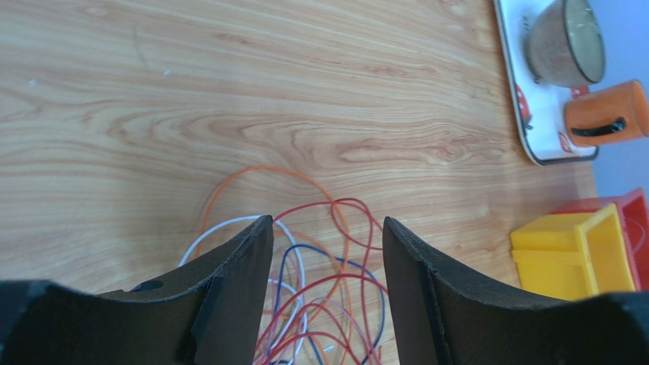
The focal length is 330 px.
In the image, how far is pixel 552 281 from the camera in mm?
362

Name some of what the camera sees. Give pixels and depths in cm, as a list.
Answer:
- brown pot (564,42): 41.4 cm

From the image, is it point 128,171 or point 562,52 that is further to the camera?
point 562,52

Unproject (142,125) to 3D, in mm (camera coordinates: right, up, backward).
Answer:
(-111, 36, -194)

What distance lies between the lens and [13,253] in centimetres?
15.6

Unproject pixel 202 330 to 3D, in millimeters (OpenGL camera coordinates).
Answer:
(-26, -29, -66)

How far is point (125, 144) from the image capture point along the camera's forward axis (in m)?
0.19

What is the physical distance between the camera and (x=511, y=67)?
0.43m

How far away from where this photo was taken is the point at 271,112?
0.795 feet

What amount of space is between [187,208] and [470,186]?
29.6 cm

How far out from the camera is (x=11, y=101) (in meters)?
0.16

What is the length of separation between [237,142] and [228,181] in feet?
0.09

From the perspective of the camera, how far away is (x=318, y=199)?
0.838 ft

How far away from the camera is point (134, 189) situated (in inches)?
7.39

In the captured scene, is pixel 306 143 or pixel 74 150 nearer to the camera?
pixel 74 150

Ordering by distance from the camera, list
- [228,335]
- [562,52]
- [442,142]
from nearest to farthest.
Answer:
[228,335]
[442,142]
[562,52]

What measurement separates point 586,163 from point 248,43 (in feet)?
1.98

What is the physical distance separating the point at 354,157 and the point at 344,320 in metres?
0.13
